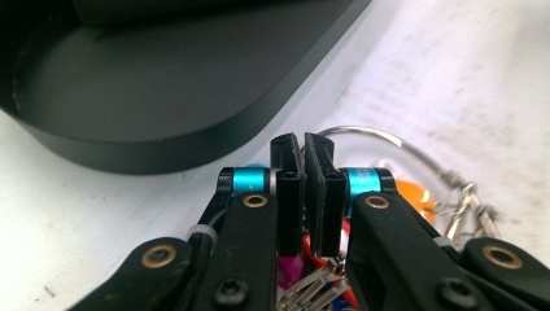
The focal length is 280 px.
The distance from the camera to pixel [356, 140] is 0.155 m.
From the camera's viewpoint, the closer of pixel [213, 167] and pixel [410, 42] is pixel [213, 167].
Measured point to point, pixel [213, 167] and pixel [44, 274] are 0.077 m apart.
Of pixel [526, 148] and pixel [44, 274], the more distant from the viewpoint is pixel [526, 148].
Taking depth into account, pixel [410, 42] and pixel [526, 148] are 0.100 m apart.
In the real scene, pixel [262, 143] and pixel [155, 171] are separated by 0.054 m, point to point.
